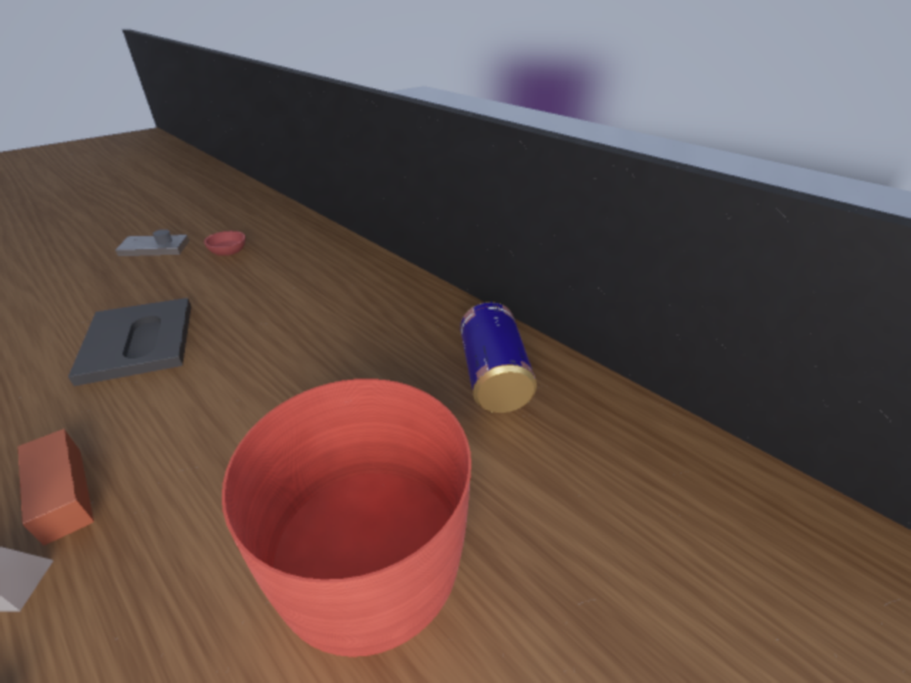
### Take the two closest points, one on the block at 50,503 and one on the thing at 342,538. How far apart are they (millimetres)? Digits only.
159

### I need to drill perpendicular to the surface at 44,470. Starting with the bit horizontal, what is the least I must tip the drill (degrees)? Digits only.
90

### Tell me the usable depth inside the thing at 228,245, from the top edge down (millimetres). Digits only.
14

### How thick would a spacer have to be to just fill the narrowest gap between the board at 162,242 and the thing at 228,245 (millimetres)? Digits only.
41

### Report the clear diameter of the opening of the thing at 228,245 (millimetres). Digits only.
56

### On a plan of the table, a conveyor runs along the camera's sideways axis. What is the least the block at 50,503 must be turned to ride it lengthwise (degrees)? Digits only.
52

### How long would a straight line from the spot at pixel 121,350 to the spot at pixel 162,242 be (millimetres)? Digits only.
288

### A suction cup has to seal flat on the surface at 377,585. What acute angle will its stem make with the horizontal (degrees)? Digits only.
0

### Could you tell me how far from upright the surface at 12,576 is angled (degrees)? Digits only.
0

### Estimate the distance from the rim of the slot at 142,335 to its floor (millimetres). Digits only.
9

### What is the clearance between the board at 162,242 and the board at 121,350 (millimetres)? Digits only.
169

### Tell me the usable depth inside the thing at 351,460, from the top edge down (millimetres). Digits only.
112

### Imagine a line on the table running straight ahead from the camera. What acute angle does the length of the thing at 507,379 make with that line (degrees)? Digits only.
7

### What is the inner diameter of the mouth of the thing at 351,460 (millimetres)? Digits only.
152

